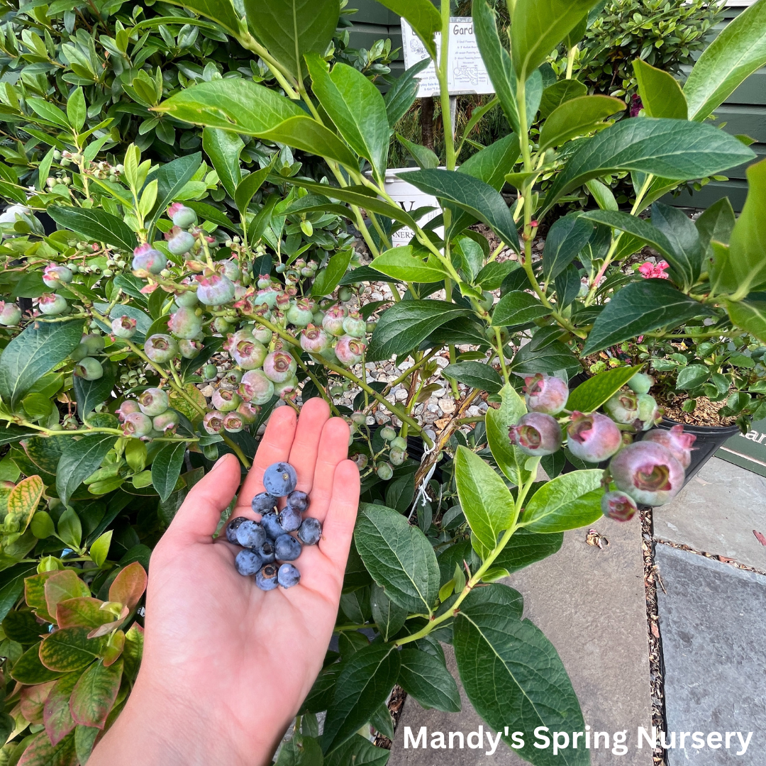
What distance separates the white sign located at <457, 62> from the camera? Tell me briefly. In this image, the depth of the white sign located at <457, 62> is roughly 1540 mm.
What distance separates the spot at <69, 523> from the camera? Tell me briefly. In this image, the depth of the spot at <69, 523> is roughly 550 mm.
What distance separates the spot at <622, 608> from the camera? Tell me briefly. In this image, the depth of the spot at <622, 608> is roughly 943 mm.
